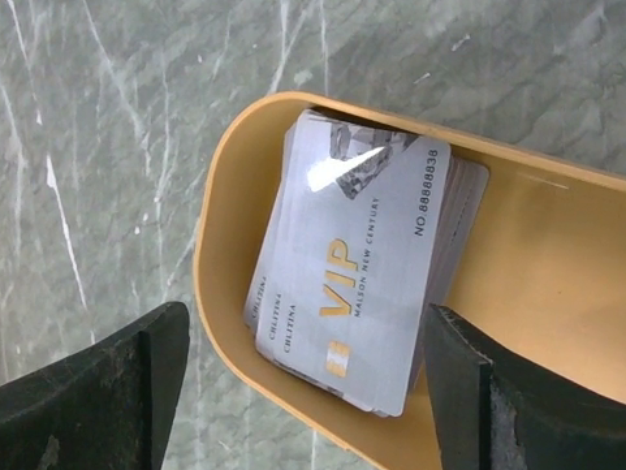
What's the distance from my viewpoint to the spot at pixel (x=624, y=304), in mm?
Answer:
158 millimeters
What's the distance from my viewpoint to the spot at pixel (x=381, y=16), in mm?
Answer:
204 millimeters
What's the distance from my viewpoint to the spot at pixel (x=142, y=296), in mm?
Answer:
305 millimeters
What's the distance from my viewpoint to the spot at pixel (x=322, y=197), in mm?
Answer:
184 millimeters
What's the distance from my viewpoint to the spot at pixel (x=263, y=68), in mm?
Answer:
240 millimeters
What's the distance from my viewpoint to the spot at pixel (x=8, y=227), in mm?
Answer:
393 millimeters
